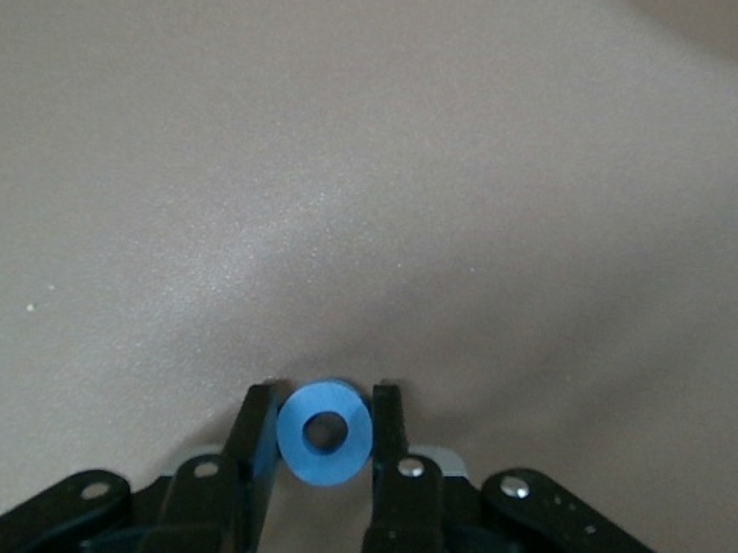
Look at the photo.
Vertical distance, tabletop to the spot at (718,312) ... 0.0 cm
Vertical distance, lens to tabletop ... 16.9 cm
